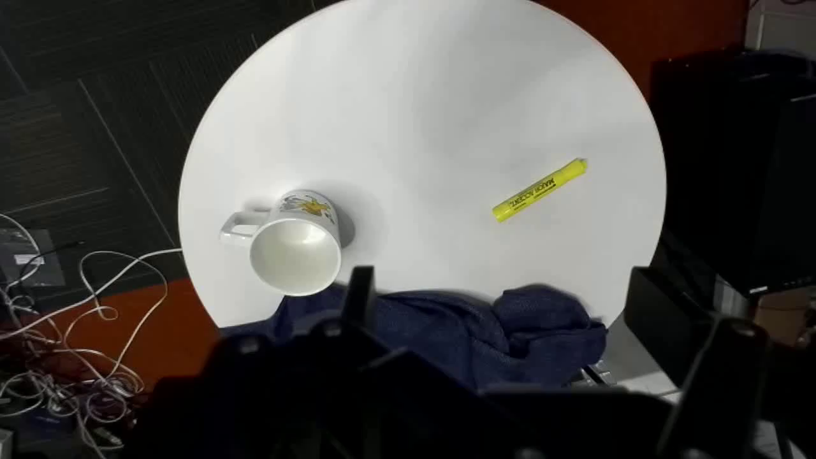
| more distant of the dark blue cloth / the yellow marker | The dark blue cloth. |
| width (the white mug) | 101mm. |
| the handle depth (from camera) | 528mm. |
